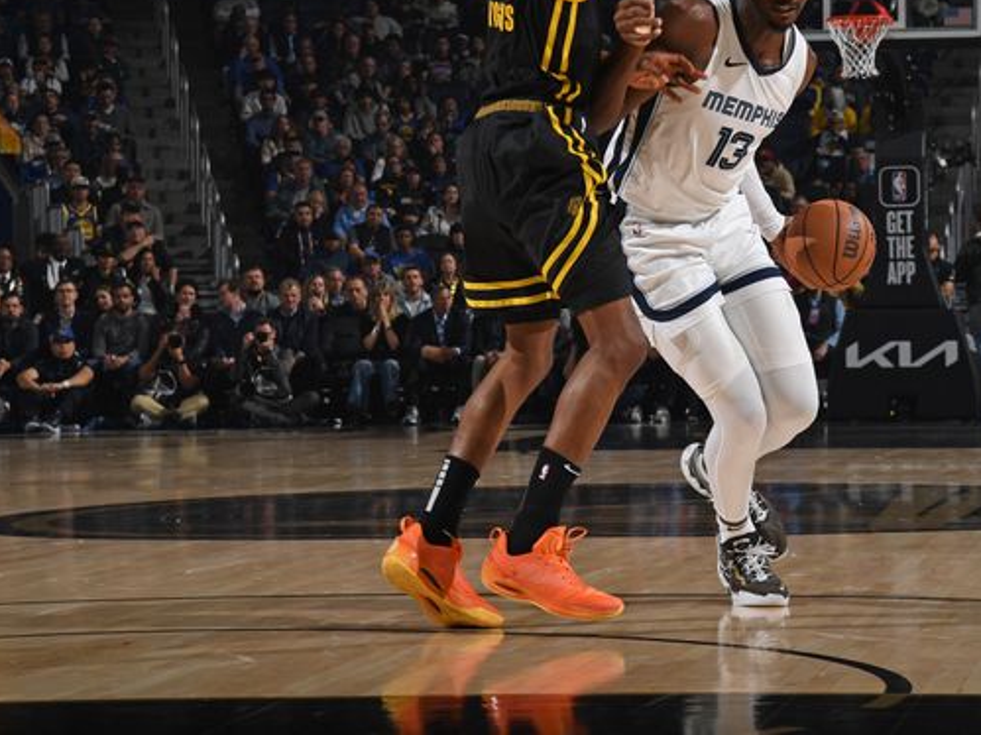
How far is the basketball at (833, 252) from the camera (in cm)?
662.5
